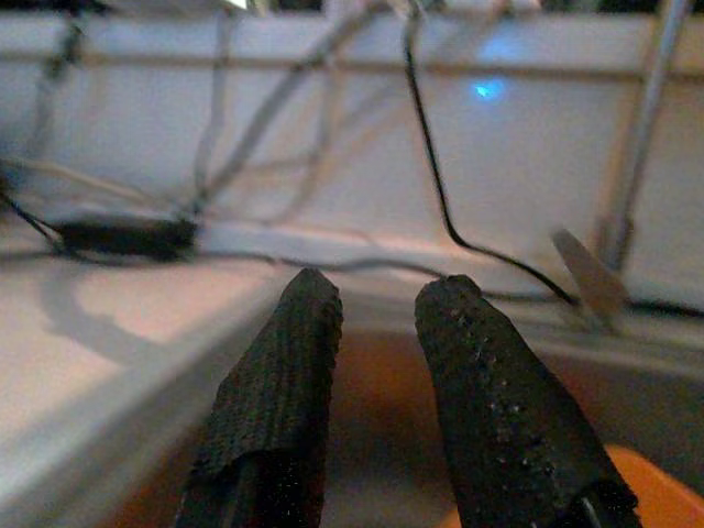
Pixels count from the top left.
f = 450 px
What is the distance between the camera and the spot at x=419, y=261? I'd estimate 42.1 centimetres.
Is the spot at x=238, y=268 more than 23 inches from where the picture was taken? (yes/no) no
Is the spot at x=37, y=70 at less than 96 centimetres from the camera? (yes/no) yes
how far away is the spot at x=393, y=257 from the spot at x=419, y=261 It's about 2.6 centimetres.
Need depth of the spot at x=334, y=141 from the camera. Looks like 41.3 centimetres.
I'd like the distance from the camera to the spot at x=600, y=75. Close to 34.4 centimetres.
